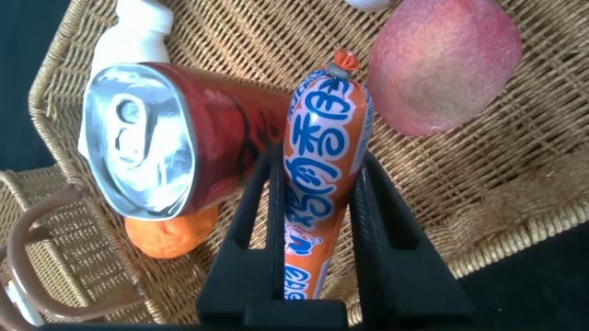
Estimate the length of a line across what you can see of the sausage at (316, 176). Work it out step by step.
Physical size ~ 2.5 cm
Opposite edges: (284, 171), (353, 182)
Size in pixels = sqrt((353 - 284)**2 + (182 - 171)**2) = 70 px
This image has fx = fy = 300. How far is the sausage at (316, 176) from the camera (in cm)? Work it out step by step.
Depth = focal length * physical size / size in pixels = 300 * 2.5 / 70 = 10.7 cm
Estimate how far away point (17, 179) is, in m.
0.321
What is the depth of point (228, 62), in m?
0.253
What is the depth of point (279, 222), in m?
0.090
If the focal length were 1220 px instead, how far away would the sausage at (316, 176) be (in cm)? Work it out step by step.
Depth = focal length * physical size / size in pixels = 1220 * 2.5 / 70 = 43.6 cm
